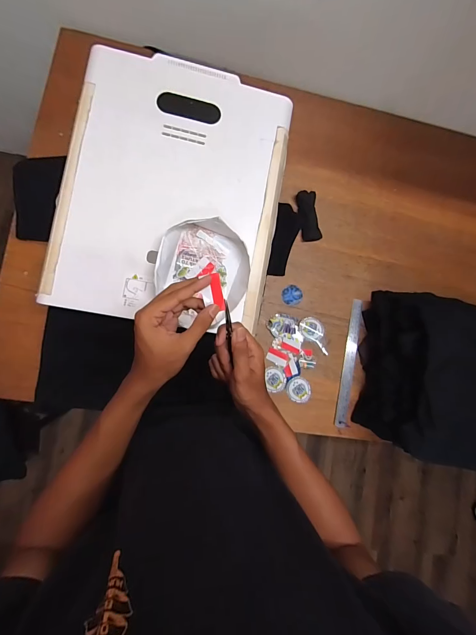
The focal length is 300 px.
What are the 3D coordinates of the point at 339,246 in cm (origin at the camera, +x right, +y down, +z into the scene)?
(26.8, -18.7, 80.1)

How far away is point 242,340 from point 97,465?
0.231 metres

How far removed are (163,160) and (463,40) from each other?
0.787 m

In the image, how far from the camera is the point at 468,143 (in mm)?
875

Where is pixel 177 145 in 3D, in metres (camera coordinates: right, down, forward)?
(-0.116, -0.331, 0.587)

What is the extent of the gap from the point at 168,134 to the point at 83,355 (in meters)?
0.473

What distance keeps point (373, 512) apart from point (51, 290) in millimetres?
1840

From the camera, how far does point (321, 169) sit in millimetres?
830

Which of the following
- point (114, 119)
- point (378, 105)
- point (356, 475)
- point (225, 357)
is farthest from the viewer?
point (356, 475)

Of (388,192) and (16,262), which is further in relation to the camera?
(388,192)

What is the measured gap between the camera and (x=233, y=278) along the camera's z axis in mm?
583

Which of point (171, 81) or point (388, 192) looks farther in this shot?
point (388, 192)

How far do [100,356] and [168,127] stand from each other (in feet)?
1.564

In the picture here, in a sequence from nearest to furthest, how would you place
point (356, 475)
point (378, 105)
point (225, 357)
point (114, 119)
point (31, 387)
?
point (225, 357), point (114, 119), point (31, 387), point (378, 105), point (356, 475)

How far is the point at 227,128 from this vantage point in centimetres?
60.0

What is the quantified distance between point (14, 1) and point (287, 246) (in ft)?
6.130

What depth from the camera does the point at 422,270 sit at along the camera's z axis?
2.833ft

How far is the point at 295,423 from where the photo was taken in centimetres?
75.1

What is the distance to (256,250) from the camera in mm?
599

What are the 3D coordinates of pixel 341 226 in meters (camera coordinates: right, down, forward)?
(0.275, -0.241, 0.807)

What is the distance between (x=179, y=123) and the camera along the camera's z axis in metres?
0.591

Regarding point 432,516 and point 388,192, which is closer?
point 388,192

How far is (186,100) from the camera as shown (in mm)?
596
